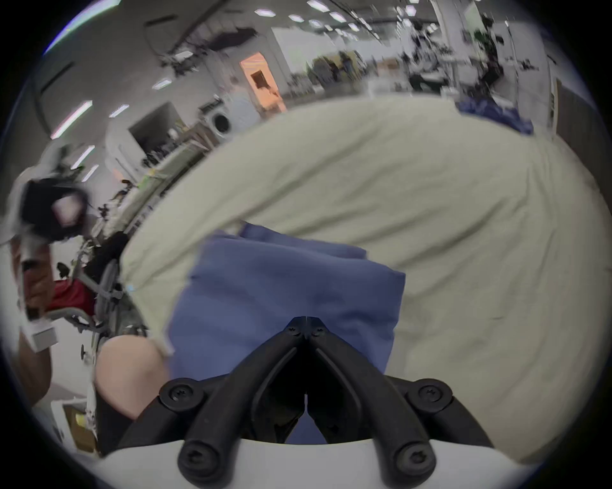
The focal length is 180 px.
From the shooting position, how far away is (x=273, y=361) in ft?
0.228

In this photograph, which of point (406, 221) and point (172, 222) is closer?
point (406, 221)

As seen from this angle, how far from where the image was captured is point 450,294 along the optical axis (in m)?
0.122

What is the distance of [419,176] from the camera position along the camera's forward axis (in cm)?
22.1

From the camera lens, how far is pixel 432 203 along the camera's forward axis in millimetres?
187

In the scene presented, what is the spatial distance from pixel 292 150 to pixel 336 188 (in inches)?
9.29

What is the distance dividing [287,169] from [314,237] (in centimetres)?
20.6

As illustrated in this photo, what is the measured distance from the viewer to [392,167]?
0.251 m

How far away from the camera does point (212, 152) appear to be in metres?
0.850

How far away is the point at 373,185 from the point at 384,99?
671 mm

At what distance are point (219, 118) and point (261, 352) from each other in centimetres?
311.4

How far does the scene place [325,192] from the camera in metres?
0.260

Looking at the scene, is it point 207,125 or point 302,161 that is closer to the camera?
point 302,161

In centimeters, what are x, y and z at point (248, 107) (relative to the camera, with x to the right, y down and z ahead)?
(-89.7, -216.7, 222.3)

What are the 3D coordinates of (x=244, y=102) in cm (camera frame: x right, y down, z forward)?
(-93.9, -219.0, 213.3)

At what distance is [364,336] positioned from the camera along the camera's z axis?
0.113m

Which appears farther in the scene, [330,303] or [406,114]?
[406,114]

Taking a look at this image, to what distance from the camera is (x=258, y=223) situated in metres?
0.264

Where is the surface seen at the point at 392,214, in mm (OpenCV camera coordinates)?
(103, -36, 197)

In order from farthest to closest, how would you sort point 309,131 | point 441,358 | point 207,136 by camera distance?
point 207,136
point 309,131
point 441,358

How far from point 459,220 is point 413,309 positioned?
12.4cm

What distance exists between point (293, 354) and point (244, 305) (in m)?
0.080

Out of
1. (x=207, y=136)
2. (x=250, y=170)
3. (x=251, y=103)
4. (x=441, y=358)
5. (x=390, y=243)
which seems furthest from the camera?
(x=207, y=136)
